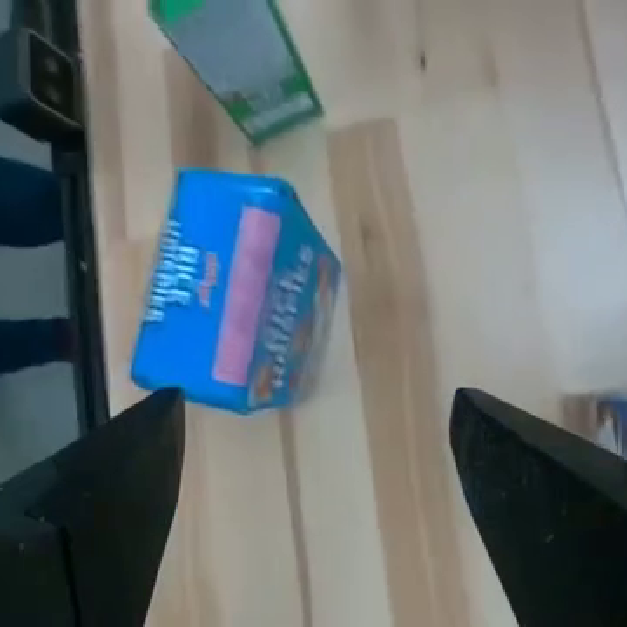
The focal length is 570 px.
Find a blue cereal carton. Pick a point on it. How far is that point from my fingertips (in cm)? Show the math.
Where the fingertips would meet: at (318, 412), depth ≈ 10.9 cm
Blue cereal carton: at (244, 286), depth ≈ 17.0 cm
Ahead = object depth − fingertip depth = 17.0 − 10.9 = 6.1 cm
Right of the fingertips ≈ -1.6 cm
Down from the fingertips ≈ -2.8 cm
Distance = √(ahead² + right² + down²) = √(6.1² + (-1.6)² + (-2.8)²) = 6.9 cm
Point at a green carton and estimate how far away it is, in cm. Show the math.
Position in the image: (229, 33)
Opposite edges: (197, 75), (288, 32)
Size in the image = √((288 − 197)² + (75 − 32)²) = 101 px
Real size ≈ 4.1 cm
Distance from the camera = focal length × real size / size in the image = 570 × 4.1 / 101 = 23.1 cm
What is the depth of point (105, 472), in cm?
6.9
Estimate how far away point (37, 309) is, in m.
1.355
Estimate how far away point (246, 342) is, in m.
0.169
